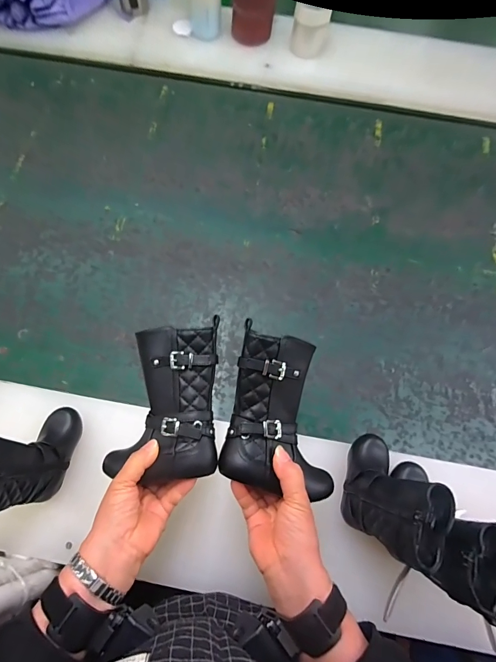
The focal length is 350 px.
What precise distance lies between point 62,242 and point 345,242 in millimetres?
596

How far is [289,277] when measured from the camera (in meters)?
0.74

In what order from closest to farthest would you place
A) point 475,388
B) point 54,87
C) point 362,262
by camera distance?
point 475,388 → point 362,262 → point 54,87

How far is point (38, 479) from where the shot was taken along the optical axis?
16.56 inches

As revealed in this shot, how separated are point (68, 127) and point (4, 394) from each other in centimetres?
67.5

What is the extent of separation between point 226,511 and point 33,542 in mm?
285

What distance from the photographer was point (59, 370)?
1.979ft

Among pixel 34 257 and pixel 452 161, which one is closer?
pixel 34 257

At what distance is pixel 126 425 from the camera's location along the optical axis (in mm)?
559

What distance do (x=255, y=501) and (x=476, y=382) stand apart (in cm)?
53.2

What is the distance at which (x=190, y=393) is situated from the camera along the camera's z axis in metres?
0.38

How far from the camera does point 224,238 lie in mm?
767

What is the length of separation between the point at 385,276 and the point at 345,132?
0.41m

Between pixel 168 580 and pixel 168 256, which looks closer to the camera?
pixel 168 580

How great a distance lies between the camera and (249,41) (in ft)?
3.24

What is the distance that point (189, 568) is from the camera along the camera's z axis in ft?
1.50

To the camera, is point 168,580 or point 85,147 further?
point 85,147

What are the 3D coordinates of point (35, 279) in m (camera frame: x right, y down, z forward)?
(-0.428, -0.099, 0.678)

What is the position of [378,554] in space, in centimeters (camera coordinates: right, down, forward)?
(18.4, 32.5, 49.8)

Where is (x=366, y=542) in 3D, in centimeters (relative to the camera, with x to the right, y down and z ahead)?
(17.0, 31.2, 50.7)

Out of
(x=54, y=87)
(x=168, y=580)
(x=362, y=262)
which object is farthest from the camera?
(x=54, y=87)

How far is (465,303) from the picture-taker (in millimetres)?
772

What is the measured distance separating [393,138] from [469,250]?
342 mm
